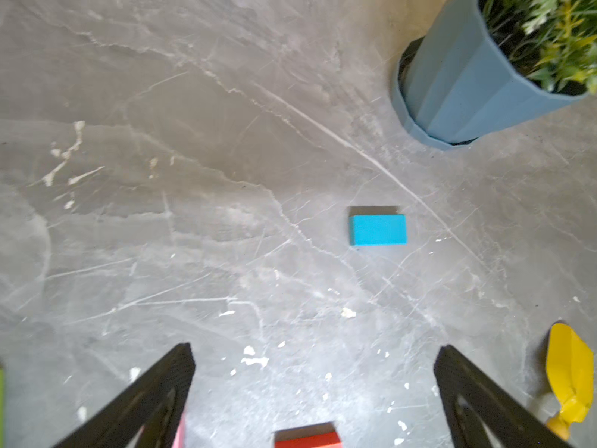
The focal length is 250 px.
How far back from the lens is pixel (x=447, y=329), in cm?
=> 28 cm
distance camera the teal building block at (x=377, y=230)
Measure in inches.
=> 10 in
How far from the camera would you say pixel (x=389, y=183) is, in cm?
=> 28 cm
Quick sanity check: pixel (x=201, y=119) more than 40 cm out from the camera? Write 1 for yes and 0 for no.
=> 0
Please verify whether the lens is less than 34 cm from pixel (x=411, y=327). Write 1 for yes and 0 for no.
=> 1
